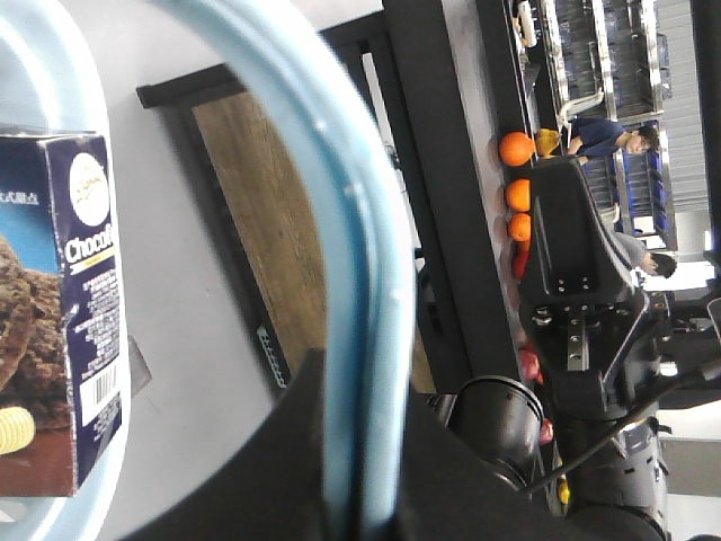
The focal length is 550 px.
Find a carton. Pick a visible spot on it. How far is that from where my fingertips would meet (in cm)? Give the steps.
Where the fingertips would meet: at (348, 384), depth ≈ 12.0 cm
Carton: at (61, 408), depth ≈ 18.2 cm
Forward = object depth - fingertip depth = 18.2 - 12.0 = 6.2 cm
Right of the fingertips ≈ -9.3 cm
Down from the fingertips ≈ 2.3 cm
Total distance = √(forward² + right² + down²) = √(6.2² + (-9.3)² + 2.3²) = 11.4 cm
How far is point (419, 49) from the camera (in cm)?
100.8
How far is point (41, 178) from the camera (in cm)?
16.7
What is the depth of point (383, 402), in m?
0.087
